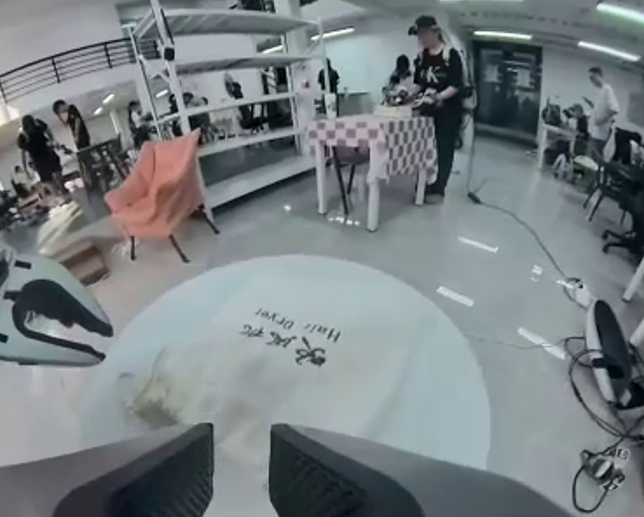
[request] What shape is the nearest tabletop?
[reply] The nearest tabletop is round.
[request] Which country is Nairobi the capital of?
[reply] Kenya
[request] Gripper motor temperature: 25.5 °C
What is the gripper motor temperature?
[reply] 25.5 °C
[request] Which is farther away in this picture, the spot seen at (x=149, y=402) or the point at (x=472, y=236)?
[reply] The point at (x=472, y=236)
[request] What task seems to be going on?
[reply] The gripper seems to be about to handle a cloth bag labelled for a hair dryer.
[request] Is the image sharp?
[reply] No, rather soft and blurry
